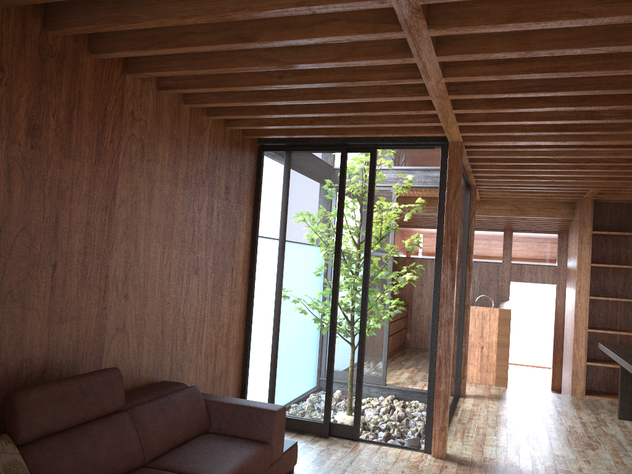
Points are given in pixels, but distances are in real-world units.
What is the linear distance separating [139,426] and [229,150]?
213 cm

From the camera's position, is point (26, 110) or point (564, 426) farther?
point (564, 426)

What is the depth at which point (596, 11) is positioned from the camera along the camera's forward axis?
1.99 metres

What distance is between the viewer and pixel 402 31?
2215mm

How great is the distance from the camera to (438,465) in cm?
377

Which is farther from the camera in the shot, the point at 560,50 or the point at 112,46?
the point at 112,46

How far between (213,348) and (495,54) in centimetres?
276

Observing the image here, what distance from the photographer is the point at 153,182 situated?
3.24 meters

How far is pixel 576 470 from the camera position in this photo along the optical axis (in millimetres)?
3856

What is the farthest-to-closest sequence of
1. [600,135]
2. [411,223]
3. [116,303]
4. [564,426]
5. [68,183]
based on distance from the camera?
1. [411,223]
2. [564,426]
3. [600,135]
4. [116,303]
5. [68,183]

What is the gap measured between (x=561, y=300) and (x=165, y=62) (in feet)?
25.2

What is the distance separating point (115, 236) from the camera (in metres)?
2.94

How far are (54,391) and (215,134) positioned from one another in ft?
6.99

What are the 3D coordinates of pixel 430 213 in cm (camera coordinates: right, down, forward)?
(143, -36, 739)

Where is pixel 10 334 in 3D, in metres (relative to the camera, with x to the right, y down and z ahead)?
(-1.35, 0.40, 2.34)

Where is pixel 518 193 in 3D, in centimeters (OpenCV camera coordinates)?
(224, -54, 634)

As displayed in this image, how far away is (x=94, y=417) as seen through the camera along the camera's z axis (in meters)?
2.50

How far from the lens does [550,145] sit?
4040 millimetres

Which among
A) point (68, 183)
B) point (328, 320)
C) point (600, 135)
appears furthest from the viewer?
point (328, 320)

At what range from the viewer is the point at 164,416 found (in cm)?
289

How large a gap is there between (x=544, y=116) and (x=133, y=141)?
244 centimetres

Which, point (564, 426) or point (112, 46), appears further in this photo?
point (564, 426)

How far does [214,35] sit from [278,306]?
243 centimetres
